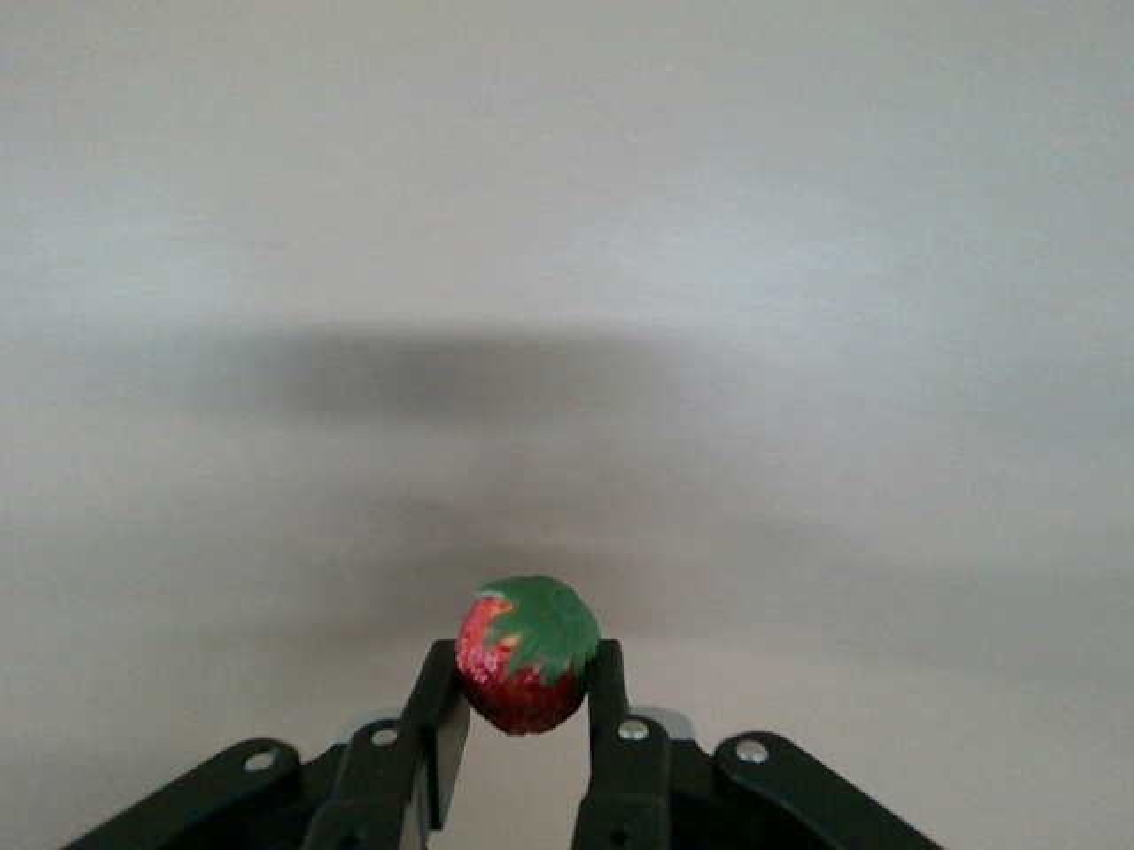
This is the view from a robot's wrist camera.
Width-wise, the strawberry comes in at 1.1 inches.
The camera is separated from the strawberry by 5.3 inches.
